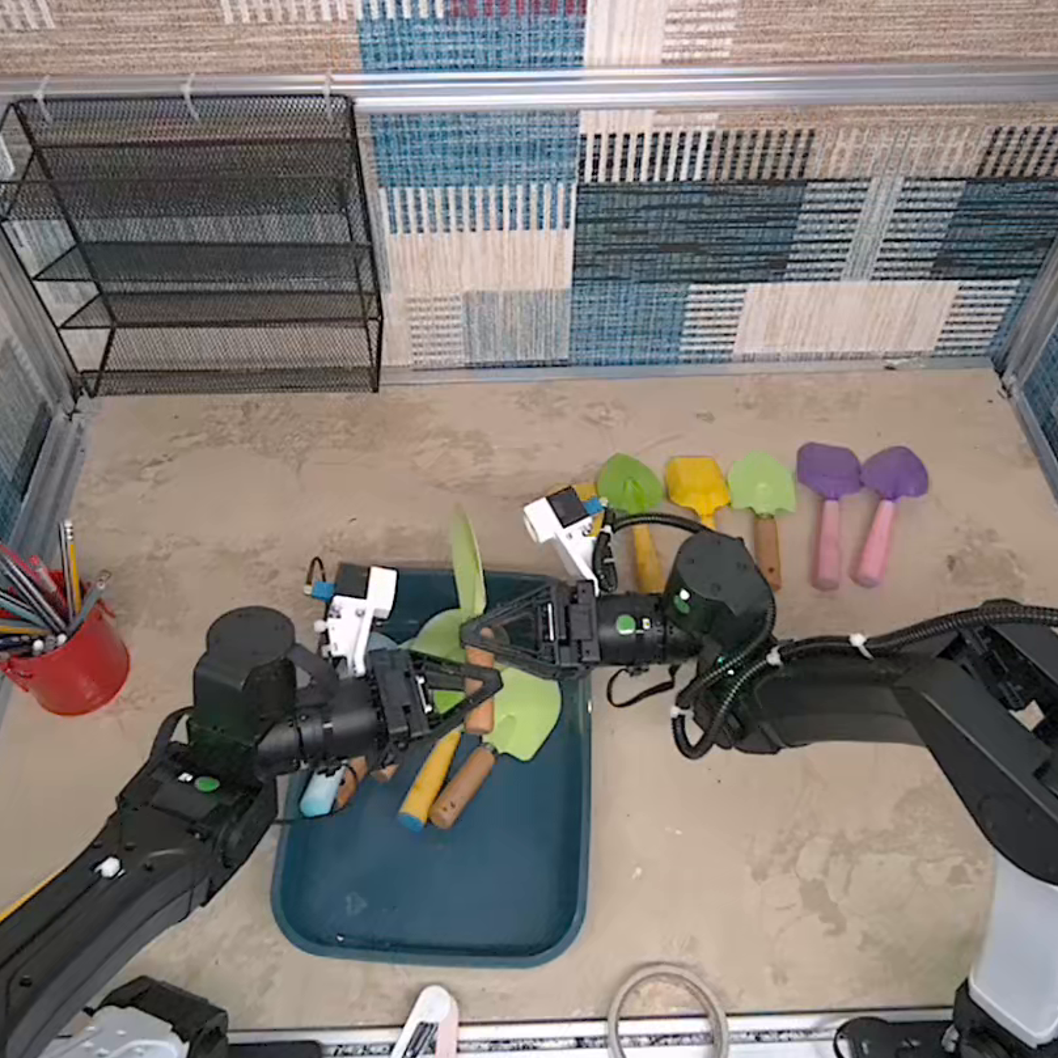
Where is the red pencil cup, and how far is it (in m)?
(98, 650), 0.981 m
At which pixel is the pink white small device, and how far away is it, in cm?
(427, 1049), 75.7 cm
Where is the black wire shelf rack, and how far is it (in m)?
(165, 241), 1.110 m
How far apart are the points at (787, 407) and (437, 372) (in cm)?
43.4
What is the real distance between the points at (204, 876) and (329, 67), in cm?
72.9
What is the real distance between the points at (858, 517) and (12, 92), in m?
0.96
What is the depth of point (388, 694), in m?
0.69
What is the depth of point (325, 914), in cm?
83.2
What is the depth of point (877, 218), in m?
1.11
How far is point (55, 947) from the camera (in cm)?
49.1
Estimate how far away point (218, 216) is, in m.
1.10
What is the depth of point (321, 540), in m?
1.07
